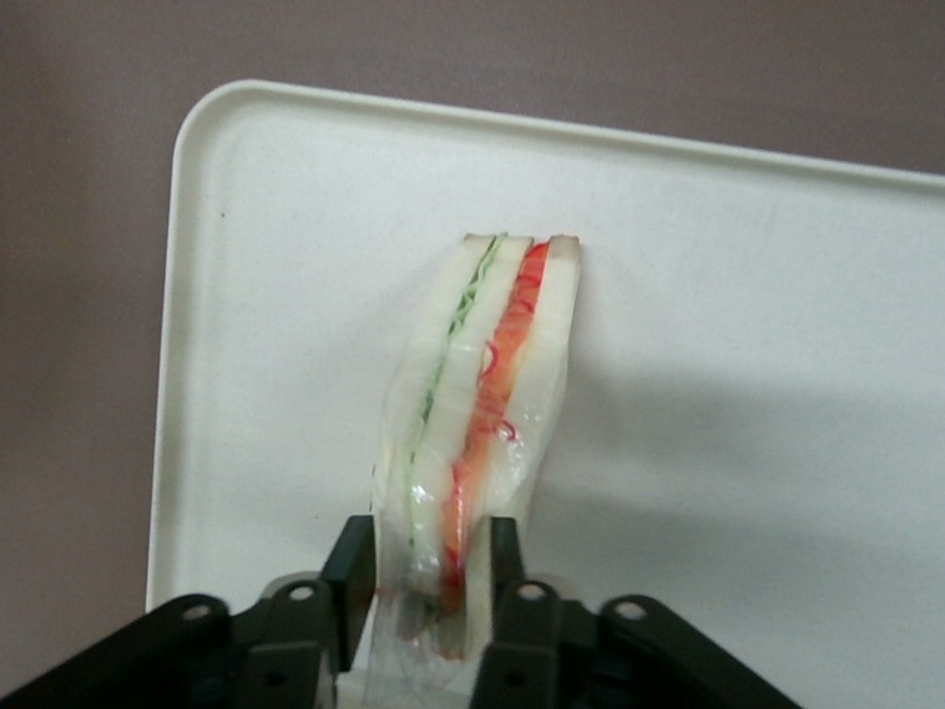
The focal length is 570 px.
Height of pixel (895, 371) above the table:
0 cm
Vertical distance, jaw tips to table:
8 cm
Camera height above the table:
23 cm
